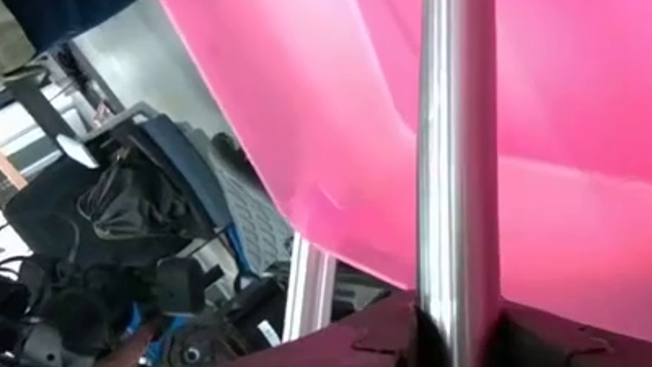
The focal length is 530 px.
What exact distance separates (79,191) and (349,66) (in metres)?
2.133

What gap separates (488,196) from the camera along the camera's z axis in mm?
82

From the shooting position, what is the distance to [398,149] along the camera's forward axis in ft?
0.767

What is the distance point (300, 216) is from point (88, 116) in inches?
114.76

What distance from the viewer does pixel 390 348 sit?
6.4 centimetres

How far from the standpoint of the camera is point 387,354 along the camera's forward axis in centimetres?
6.0

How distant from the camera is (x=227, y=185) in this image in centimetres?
92.5

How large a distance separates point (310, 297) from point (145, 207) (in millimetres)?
1887

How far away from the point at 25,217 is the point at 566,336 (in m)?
2.324

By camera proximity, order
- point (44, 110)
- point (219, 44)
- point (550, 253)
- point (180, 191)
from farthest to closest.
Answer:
point (44, 110) > point (180, 191) > point (219, 44) > point (550, 253)

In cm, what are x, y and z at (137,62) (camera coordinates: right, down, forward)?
(-90.8, -58.3, 278.1)

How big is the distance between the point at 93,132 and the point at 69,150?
10.9 centimetres

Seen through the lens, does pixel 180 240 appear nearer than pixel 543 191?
No

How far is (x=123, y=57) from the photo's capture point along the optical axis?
9.130 ft

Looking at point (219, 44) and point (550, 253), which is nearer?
point (550, 253)

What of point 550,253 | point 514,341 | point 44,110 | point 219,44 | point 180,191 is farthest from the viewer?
point 44,110

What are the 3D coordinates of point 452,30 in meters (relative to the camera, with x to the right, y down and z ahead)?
(0.021, -0.025, 0.087)

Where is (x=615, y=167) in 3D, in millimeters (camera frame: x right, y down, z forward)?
(90, -5, 156)

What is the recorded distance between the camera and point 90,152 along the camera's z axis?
2.094m

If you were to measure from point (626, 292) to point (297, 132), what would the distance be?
0.445ft

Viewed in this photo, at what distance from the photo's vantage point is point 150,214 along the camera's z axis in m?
2.060

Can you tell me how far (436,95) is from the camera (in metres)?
0.087

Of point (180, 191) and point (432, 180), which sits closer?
point (432, 180)
